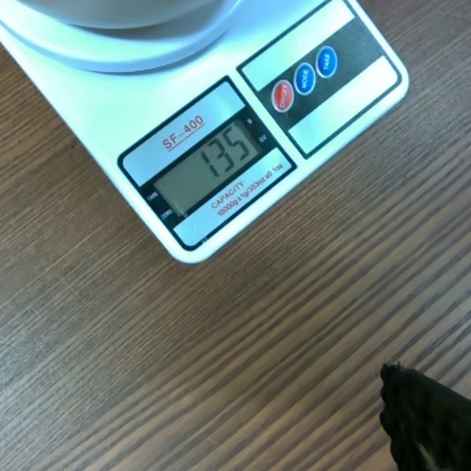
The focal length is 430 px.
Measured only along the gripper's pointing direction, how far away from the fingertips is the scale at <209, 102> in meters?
approx. 0.137 m
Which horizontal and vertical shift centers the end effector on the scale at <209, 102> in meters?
right by 0.007 m, then up by 0.041 m
